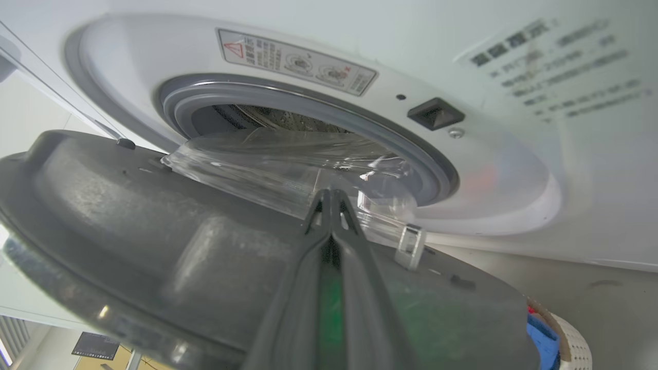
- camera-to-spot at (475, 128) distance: 13.7 centimetres.
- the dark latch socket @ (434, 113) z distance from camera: 13.5 centimetres.
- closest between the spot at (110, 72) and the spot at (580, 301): The spot at (110, 72).
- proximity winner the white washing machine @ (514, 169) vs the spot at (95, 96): The white washing machine @ (514, 169).
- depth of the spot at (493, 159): 16.7 centimetres.
